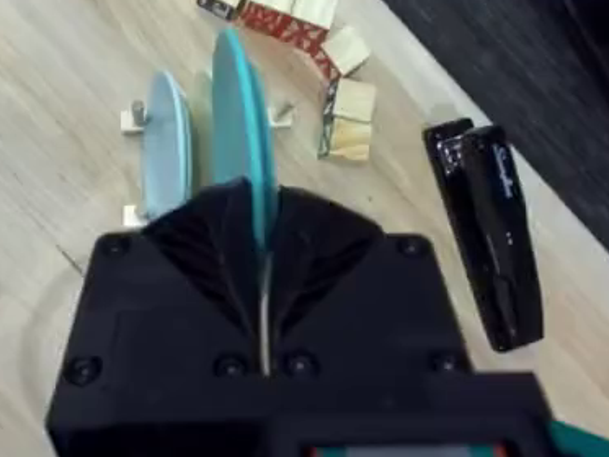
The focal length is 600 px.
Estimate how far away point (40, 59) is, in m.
0.435
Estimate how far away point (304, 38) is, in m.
0.444
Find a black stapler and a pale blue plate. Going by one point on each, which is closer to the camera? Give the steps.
Black stapler: pixel (488, 226), depth ~ 44.3 cm
Pale blue plate: pixel (164, 159), depth ~ 37.5 cm
Compare the depths: 37.5 < 44.3
Answer: pale blue plate
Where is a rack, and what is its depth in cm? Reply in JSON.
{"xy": [131, 119], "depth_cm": 42.6}
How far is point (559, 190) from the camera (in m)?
1.467
